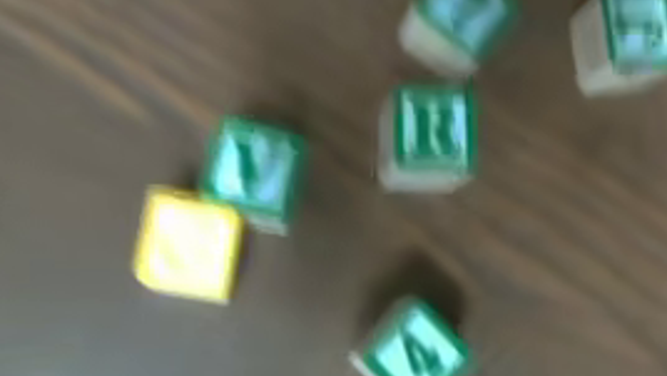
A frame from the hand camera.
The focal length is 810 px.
From where the picture was taken, the surface at <18, 95> is about 0.306 metres away.
From where the picture was taken, the surface at <225, 337> is about 0.297 metres away.
The depth at the surface at <593, 70> is 0.316 metres.
The depth at the surface at <73, 128> is 0.305 metres.
Relative to the camera, the surface at <506, 65> sits at a depth of 0.328 metres.
The depth of the surface at <26, 265> is 0.294 metres.
Going straight from the surface at <503, 46> to the surface at <225, 337> covers 0.159 metres.
The distance from the surface at <18, 95> to the surface at <506, 65> is 0.185 metres.
